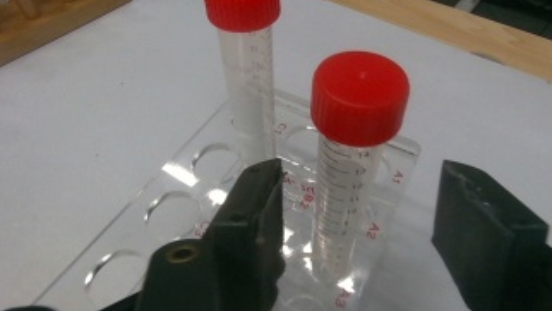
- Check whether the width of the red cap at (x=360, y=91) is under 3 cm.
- Yes
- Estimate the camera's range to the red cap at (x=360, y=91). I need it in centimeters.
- Approximately 7.6 cm
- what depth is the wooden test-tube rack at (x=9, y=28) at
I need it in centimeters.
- Approximately 26.0 cm
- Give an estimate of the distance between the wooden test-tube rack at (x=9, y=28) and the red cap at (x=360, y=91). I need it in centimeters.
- Approximately 30.5 cm
